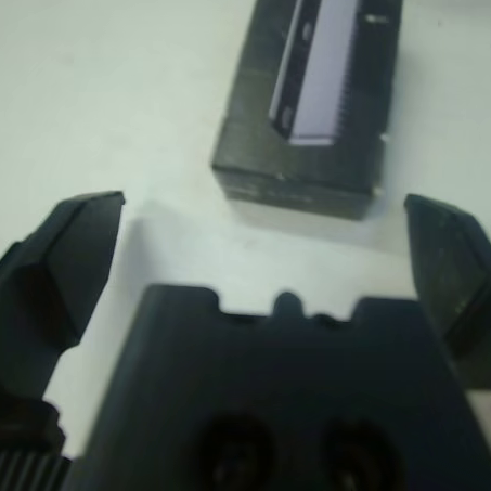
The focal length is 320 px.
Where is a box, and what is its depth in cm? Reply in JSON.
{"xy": [266, 163], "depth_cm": 11.1}
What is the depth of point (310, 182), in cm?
10.8
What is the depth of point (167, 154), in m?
0.153
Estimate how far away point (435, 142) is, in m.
0.141
